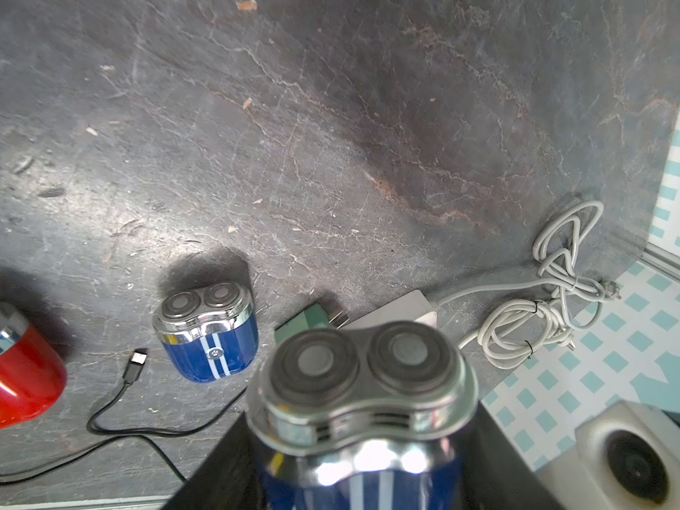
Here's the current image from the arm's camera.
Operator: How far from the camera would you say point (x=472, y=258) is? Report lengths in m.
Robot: 0.307 metres.
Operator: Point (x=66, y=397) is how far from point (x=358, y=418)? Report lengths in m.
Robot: 0.250 metres.
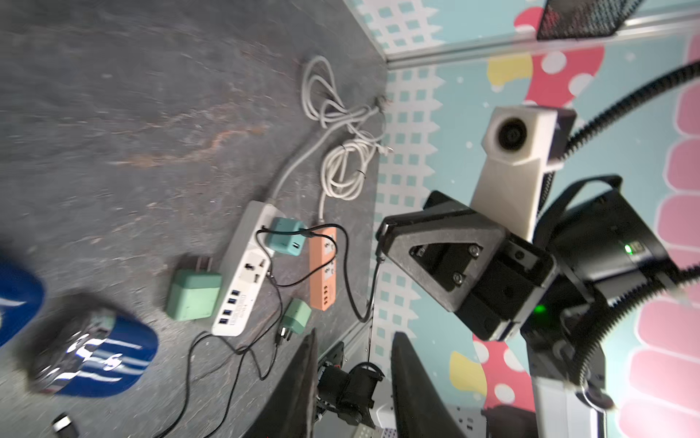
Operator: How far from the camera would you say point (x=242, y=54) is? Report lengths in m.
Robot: 0.303 metres.
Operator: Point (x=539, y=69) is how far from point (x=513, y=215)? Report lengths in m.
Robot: 0.644 metres.
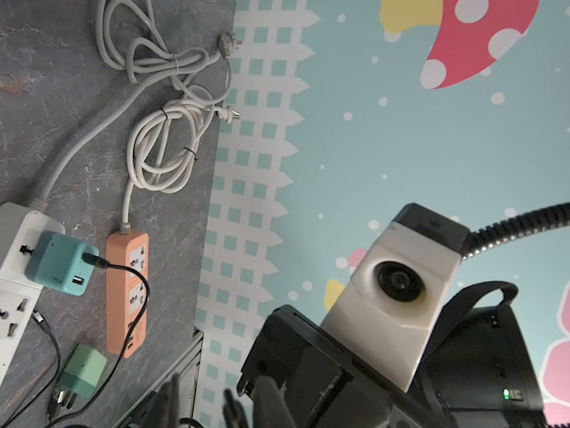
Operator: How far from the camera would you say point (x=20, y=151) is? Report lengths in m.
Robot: 0.249 metres.
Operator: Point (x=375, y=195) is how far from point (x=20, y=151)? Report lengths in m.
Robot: 0.594 metres.
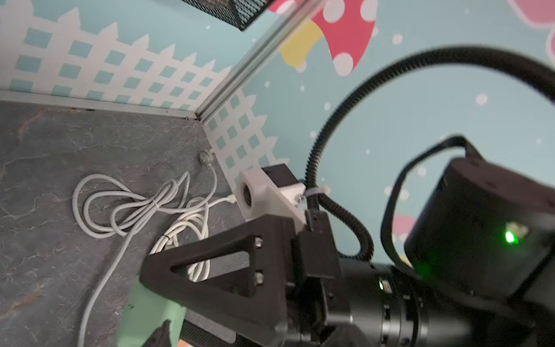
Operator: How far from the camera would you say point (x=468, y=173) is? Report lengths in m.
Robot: 0.155 metres.
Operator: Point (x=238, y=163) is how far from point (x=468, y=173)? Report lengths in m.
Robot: 0.673 metres.
